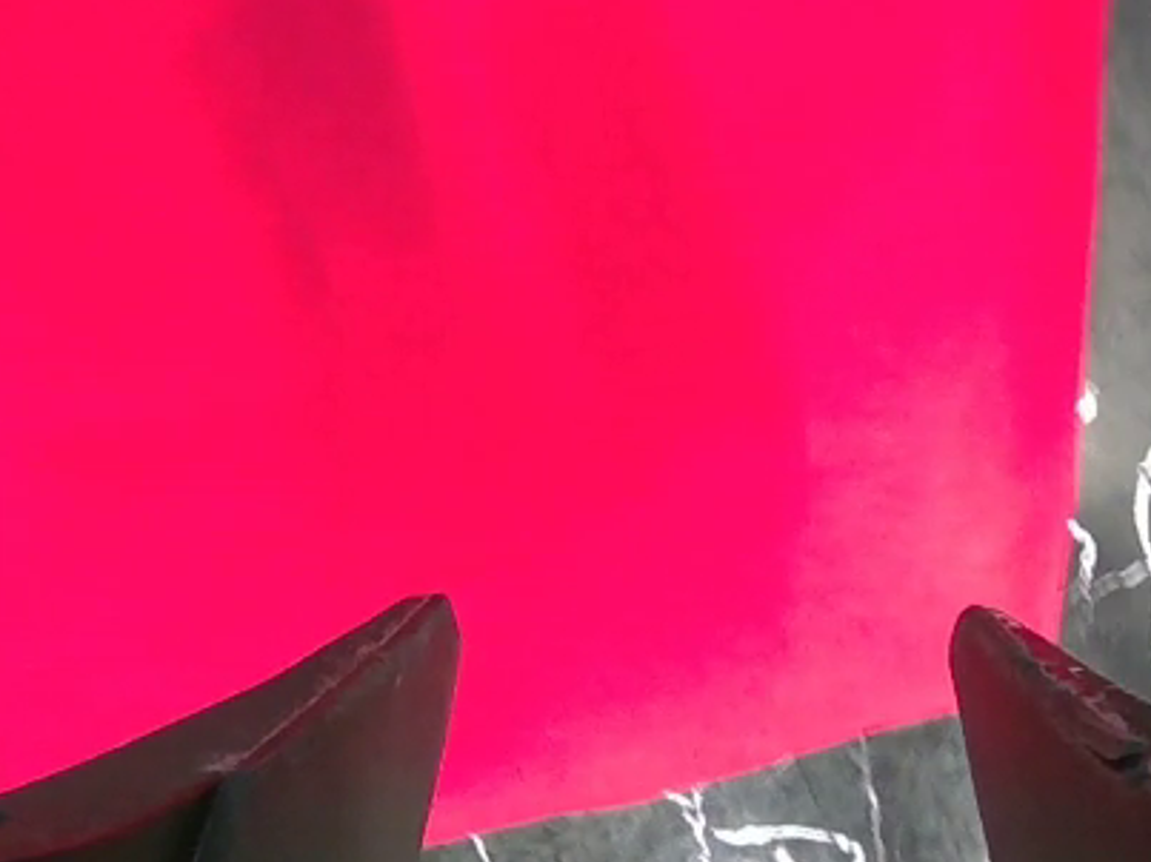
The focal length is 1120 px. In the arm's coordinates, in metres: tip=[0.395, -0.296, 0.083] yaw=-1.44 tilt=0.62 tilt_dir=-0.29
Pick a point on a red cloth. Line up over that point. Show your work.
Red cloth: at (538, 212)
Going straight down, the gripper lands at: (614, 505)
Gap right in the picture ≈ -0.013 m
Gap up in the picture ≈ 0.052 m
Picture right, in the arm's axes = (cos(yaw), sin(yaw)) = (cos(-1.44), sin(-1.44)) = (0.130, -0.991)
Picture up, in the arm's axes = (-sin(yaw), cos(yaw)) = (0.991, 0.130)
Move = gap right · picture right + gap up · picture up = -0.013 · (0.130, -0.991) + 0.052 · (0.991, 0.130) = (0.050, 0.020) m
Goal = tip + move = (0.395, -0.296) + (0.050, 0.020) = (0.445, -0.276) m
Distance to move = √(0.050² + 0.020²) = 0.054 m
Lined up to begin with (within 0.02 m)? 0.054 ≥ 0.02, so no
